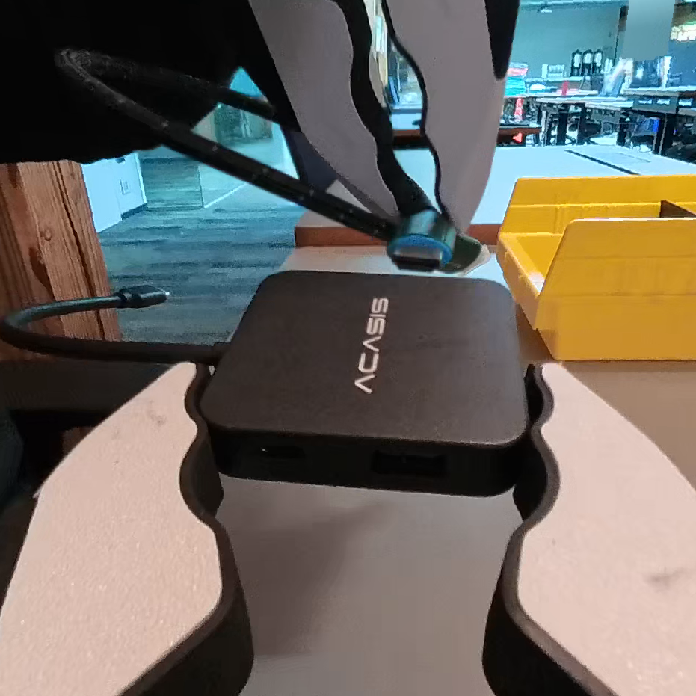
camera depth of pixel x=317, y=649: 21 centimetres
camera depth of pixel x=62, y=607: 7 centimetres
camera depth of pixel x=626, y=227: 37 centimetres
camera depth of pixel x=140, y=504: 9 centimetres
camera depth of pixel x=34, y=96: 35 centimetres
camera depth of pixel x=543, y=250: 59 centimetres
